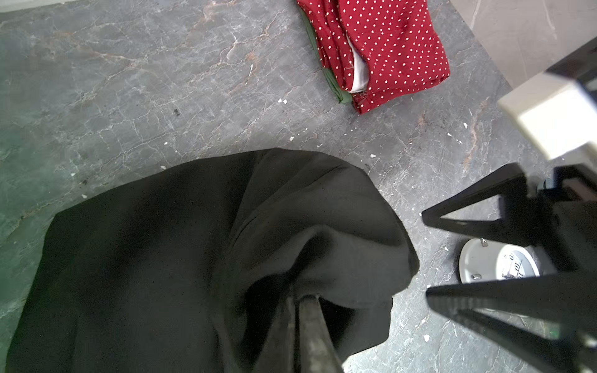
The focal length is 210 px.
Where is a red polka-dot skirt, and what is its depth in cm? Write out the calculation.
Location: (388, 27)
Edges: (321, 60), (430, 18)
Apparent span = sqrt((430 - 321)^2 + (60 - 18)^2) = 117 px
Physical span ≈ 18.1 cm
Distance = focal length * physical span / apparent span = 210 * 18.1 / 117 = 32.5 cm
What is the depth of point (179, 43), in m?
0.274
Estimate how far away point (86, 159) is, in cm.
21.7
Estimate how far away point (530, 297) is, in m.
0.095
